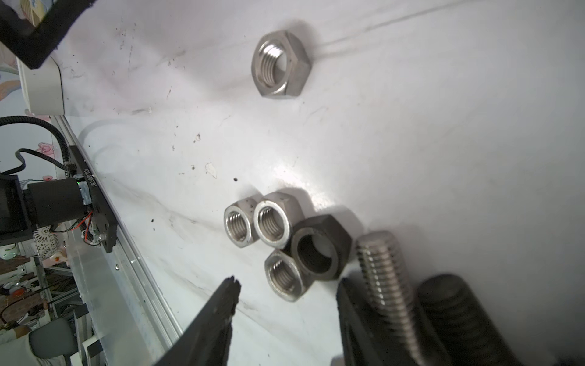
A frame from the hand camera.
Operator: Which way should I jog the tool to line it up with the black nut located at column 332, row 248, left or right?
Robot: right
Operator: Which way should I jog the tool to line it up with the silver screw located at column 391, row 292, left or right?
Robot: right
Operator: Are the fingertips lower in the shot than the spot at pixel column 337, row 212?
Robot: yes
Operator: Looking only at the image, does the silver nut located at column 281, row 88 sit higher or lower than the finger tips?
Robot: higher
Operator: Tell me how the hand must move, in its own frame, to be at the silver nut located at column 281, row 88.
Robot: left 0.0 centimeters, up 7.9 centimeters, forward 2.9 centimeters
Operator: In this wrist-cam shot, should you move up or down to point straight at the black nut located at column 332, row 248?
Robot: up
